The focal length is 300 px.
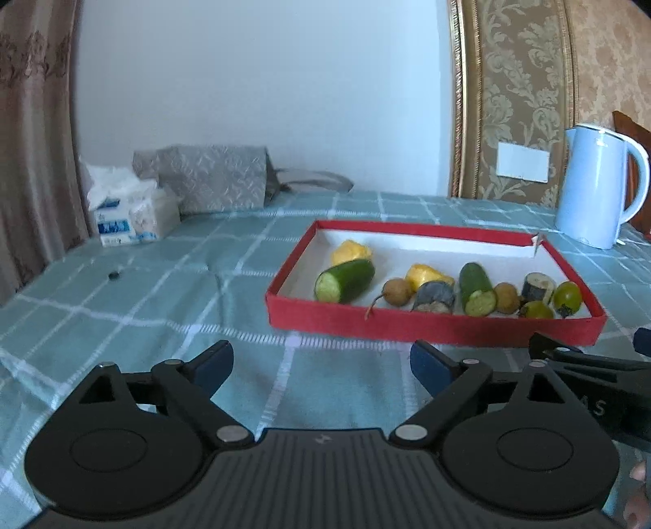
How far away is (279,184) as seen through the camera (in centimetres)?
66.7

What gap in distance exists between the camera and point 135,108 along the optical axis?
0.74 metres

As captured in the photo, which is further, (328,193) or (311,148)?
(311,148)

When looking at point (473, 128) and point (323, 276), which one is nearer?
point (323, 276)

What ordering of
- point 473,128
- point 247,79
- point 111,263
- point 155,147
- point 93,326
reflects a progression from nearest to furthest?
1. point 93,326
2. point 111,263
3. point 473,128
4. point 247,79
5. point 155,147

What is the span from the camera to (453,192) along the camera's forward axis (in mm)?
698

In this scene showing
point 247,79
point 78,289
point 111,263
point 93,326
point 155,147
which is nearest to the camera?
point 93,326

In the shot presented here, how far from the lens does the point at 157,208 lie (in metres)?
0.43

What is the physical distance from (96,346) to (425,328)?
0.29m

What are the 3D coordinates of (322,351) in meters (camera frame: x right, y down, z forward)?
(0.000, 0.062, 0.230)

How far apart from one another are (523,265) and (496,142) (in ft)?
1.54

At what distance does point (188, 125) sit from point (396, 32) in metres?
0.64

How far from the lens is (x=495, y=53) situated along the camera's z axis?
522mm

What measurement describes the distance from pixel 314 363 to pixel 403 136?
2.307 feet

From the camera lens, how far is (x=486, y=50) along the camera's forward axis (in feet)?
1.72

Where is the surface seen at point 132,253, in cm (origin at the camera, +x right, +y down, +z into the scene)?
(-29.0, -2.7, 40.1)

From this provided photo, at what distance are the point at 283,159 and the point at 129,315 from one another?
2.099 ft

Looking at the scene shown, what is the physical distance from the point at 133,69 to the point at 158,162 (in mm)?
547

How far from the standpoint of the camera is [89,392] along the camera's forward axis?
0.07 meters

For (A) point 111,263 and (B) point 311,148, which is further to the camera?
(B) point 311,148

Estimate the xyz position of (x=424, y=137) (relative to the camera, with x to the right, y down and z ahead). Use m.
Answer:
(0.271, -0.357, 0.728)

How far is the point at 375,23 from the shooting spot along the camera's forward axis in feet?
1.95

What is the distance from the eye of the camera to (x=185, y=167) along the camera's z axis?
20.21 inches
